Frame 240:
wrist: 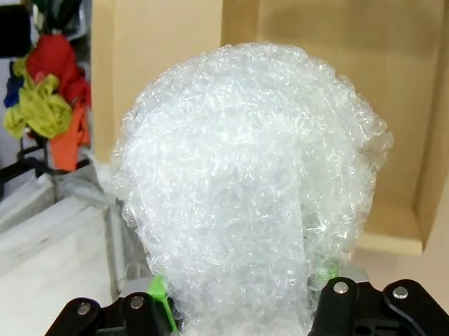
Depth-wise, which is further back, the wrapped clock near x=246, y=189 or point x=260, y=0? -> point x=260, y=0
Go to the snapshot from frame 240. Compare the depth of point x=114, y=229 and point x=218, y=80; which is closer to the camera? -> point x=218, y=80
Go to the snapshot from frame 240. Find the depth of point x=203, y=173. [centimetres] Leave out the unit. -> 10.5
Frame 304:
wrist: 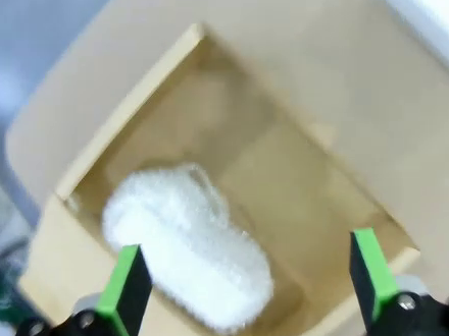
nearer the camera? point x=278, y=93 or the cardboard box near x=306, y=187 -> point x=278, y=93
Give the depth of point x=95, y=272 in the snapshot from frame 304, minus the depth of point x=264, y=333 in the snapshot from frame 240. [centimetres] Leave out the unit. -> 18.5
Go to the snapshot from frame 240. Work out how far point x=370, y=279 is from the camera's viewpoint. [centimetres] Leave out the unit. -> 38.5
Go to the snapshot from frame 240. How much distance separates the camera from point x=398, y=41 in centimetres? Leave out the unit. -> 29.8
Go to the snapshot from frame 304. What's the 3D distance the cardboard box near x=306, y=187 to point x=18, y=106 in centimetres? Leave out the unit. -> 144.5
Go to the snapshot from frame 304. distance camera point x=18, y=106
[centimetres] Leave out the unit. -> 139.6
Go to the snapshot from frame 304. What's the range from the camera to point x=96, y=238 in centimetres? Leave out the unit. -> 29.7
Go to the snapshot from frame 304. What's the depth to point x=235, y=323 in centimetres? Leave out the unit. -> 29.4
